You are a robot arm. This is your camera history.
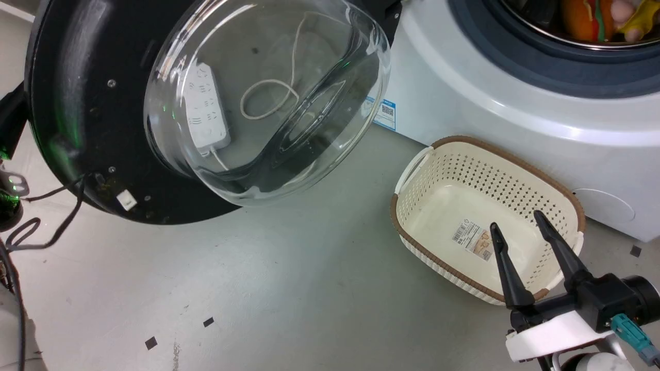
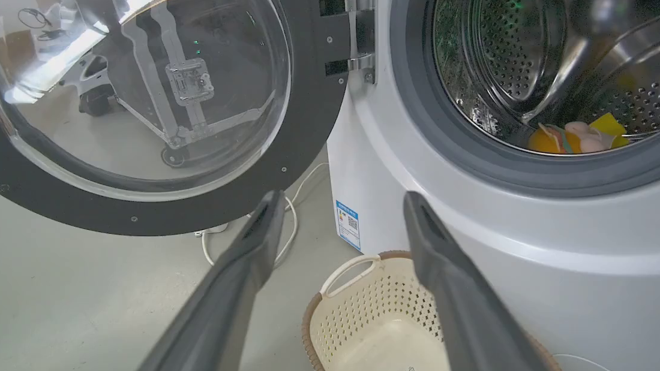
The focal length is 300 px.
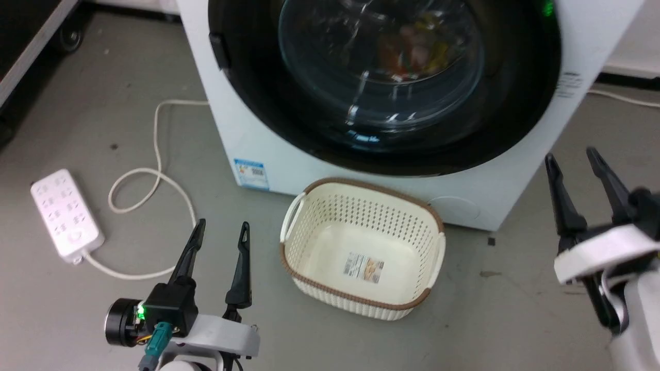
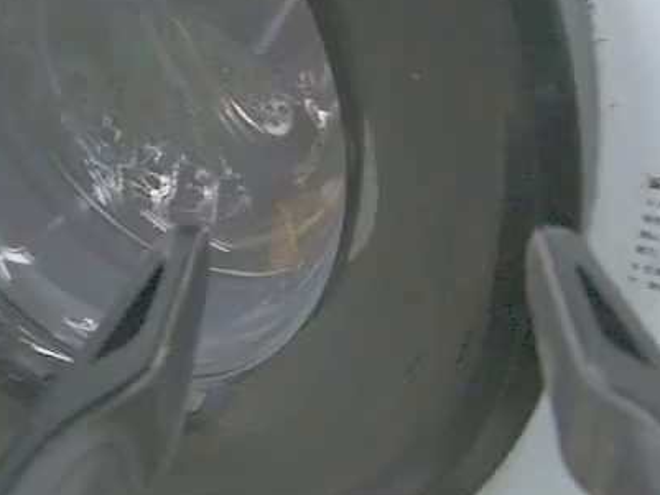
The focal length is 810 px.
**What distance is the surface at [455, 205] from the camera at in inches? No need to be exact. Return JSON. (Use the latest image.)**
{"value_in": 11}

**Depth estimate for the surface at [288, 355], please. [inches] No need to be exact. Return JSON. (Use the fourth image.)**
{"value_in": 15}

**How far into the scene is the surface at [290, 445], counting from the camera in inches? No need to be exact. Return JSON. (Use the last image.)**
{"value_in": 15}

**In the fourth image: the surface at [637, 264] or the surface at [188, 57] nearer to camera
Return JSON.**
{"value": "surface at [637, 264]"}

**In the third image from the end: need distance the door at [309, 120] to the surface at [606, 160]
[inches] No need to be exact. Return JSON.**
{"value_in": 13}

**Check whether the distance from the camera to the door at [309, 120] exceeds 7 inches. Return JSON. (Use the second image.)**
{"value": true}

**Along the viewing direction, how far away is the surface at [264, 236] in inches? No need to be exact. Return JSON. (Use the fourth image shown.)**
{"value_in": 16}

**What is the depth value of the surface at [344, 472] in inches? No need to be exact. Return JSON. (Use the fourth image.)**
{"value_in": 14}

